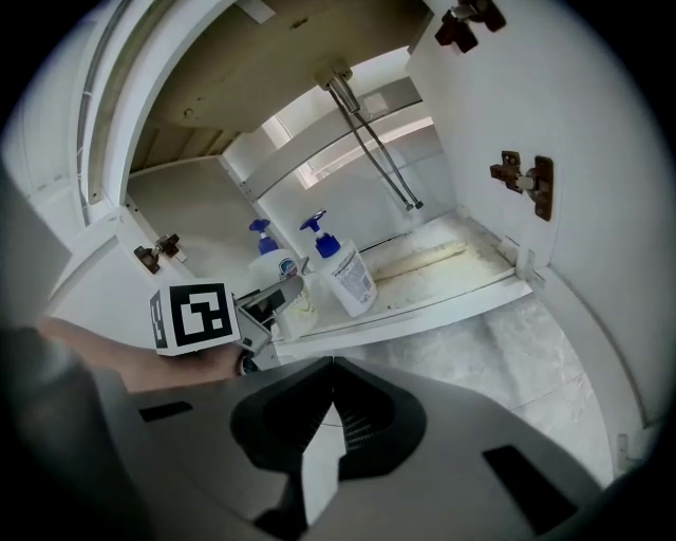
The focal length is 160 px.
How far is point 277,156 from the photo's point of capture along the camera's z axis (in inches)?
17.41

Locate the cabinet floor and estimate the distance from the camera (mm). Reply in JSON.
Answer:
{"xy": [444, 278], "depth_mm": 224}

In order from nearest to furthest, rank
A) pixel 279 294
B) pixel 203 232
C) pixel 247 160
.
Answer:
1. pixel 279 294
2. pixel 203 232
3. pixel 247 160

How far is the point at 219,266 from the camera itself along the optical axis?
35.1cm

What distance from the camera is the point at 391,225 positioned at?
1.964ft

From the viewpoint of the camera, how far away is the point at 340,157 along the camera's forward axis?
0.543 m

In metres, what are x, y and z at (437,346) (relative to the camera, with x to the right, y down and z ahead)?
(0.250, 0.171, 0.339)

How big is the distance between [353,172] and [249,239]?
413 mm

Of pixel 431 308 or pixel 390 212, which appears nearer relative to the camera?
pixel 431 308

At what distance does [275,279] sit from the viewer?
9.02 inches

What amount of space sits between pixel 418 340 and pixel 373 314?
0.224 m

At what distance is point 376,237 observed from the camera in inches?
25.07

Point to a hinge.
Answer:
[526,179]

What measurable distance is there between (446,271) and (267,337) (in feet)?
0.898

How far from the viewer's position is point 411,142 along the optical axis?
400 mm

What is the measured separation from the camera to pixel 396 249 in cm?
34.1

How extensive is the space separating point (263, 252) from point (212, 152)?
1.718ft

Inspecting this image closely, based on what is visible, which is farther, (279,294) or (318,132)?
(318,132)

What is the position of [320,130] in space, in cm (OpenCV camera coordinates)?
(-4.8, -44.2, 38.3)
